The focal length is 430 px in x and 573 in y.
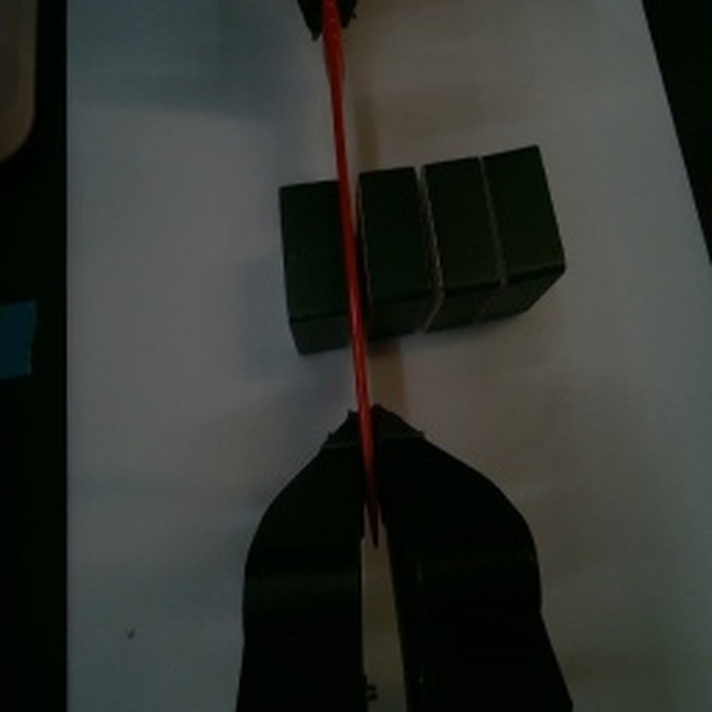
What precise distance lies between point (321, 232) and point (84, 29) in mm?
150

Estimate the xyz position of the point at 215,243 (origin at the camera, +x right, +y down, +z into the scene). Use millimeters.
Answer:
(-59, -38, 178)

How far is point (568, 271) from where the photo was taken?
178 mm

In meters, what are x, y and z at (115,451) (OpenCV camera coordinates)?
(-0.092, 0.025, 0.164)

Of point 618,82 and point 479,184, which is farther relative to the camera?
point 618,82

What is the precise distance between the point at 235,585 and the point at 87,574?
5.5 cm

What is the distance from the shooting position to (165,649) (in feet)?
0.50

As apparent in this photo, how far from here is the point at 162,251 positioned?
17.8 cm

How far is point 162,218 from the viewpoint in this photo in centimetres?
18.0

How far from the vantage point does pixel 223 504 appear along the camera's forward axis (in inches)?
6.33

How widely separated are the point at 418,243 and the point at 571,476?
0.09 metres

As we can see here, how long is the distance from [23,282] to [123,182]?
0.05 meters

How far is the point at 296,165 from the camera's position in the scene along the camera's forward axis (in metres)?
0.18

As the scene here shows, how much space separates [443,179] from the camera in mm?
144

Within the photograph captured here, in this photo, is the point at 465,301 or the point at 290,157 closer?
the point at 465,301

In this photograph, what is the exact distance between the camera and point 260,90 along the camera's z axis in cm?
19.1

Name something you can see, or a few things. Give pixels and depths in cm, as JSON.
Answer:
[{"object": "sushi roll", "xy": [460, 246], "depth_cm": 14.0}, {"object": "white board", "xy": [168, 418], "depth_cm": 16.6}]
